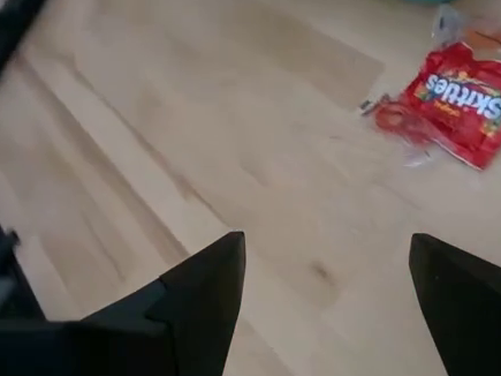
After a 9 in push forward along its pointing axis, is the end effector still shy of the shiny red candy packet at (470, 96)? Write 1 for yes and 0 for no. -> 0
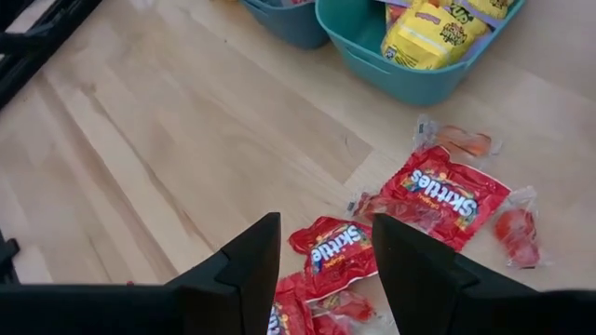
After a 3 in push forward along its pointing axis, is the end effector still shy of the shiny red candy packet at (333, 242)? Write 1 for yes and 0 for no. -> 1
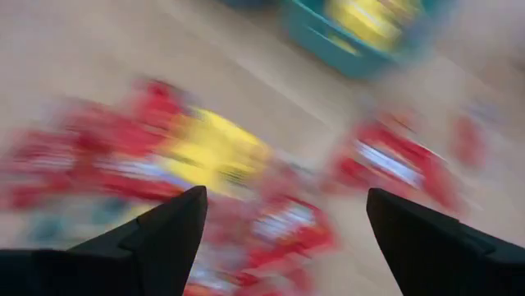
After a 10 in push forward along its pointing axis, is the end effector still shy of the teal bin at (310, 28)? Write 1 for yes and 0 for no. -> 0
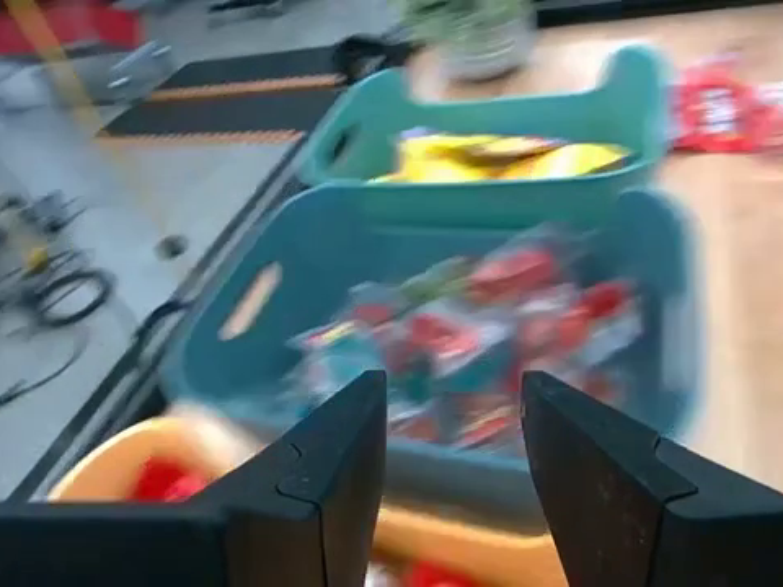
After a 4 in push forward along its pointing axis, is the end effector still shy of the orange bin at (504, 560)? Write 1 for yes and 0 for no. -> 0
